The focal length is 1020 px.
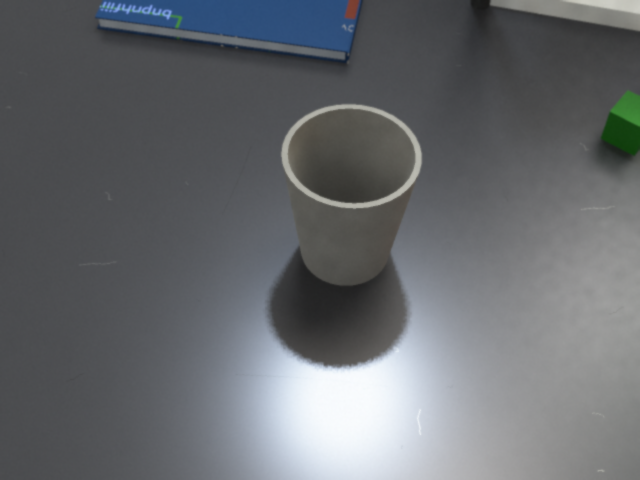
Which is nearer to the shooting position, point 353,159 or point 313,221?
point 313,221

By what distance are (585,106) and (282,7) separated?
8.02 inches

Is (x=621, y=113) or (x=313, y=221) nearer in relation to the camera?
(x=313, y=221)

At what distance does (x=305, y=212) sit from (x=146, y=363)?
0.363 ft

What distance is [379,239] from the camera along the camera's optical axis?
1.673 ft

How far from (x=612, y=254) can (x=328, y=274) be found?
0.16m

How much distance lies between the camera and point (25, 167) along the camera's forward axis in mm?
590

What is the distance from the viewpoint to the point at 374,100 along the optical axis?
630 millimetres

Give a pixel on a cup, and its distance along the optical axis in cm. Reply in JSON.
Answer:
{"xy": [349, 172], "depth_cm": 54.6}

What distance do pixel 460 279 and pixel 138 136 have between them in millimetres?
209

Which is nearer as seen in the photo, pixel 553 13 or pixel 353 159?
pixel 353 159

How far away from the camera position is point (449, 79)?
2.110ft

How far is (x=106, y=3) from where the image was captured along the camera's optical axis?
0.67m

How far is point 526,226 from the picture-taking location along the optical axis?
57.2cm

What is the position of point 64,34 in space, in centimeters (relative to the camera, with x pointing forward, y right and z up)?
(66.0, -16.5, 13.3)

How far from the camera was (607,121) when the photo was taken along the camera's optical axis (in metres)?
0.60

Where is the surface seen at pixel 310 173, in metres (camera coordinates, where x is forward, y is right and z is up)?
(0.536, -0.005, 0.035)

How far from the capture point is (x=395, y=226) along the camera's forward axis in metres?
0.51
